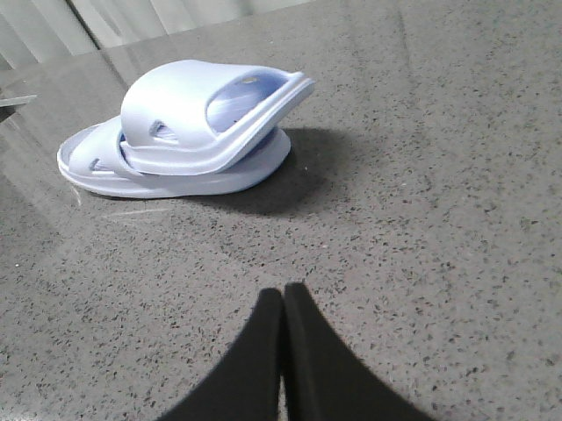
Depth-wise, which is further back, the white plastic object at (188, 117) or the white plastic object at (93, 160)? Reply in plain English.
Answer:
The white plastic object at (93, 160), it's more distant.
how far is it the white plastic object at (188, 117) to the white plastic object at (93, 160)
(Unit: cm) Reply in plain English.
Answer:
~15.5 cm
